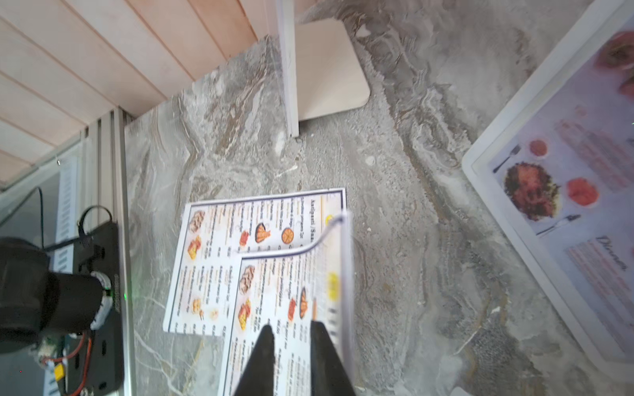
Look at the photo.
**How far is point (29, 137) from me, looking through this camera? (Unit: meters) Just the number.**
0.429

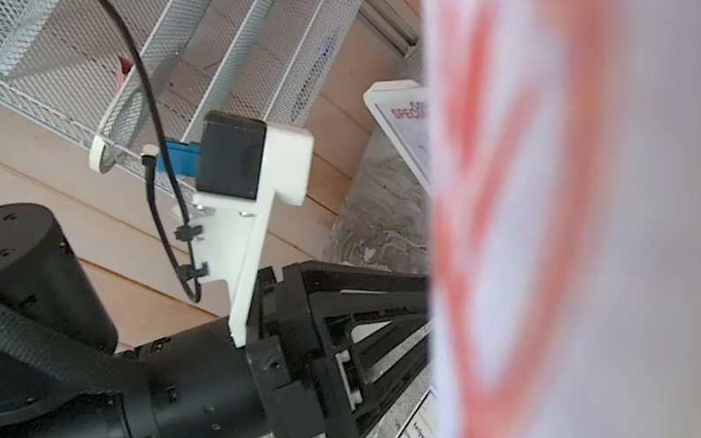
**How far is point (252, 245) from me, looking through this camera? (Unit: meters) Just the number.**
0.269

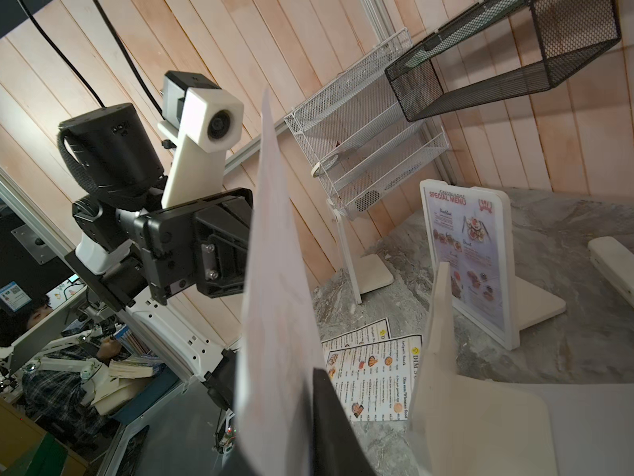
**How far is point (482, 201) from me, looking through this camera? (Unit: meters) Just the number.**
0.358

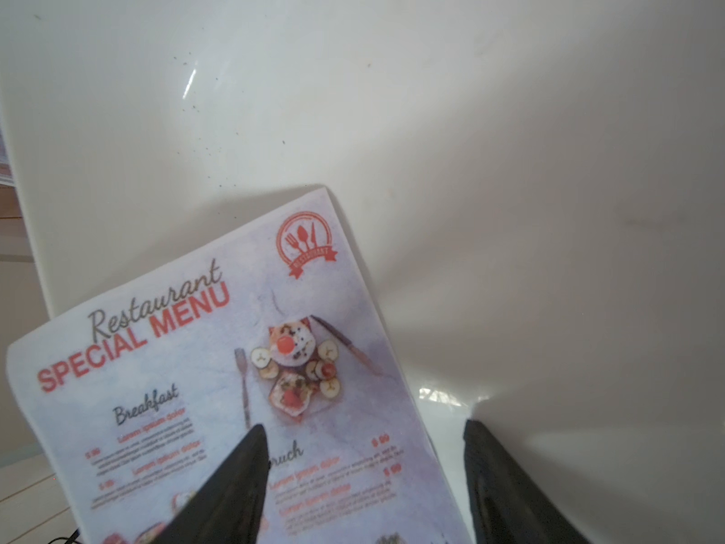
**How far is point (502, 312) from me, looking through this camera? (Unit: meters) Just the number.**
0.084

